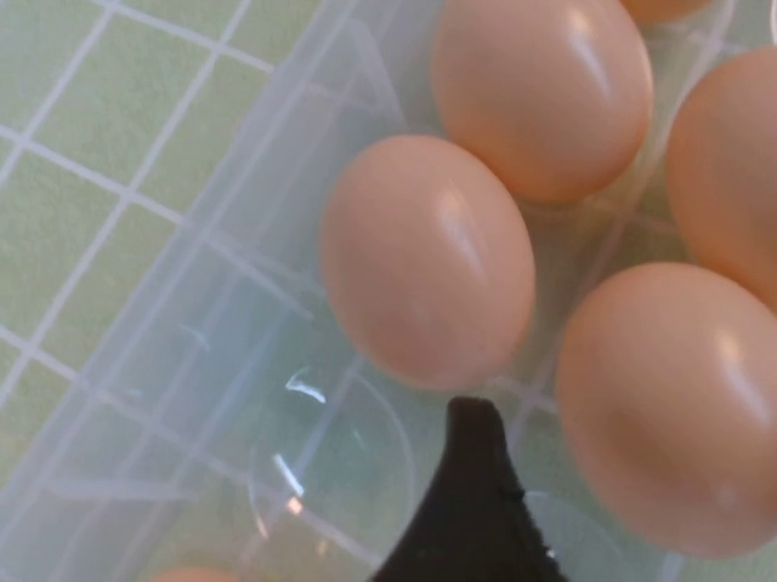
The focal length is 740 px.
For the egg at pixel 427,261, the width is 4.1 cm.
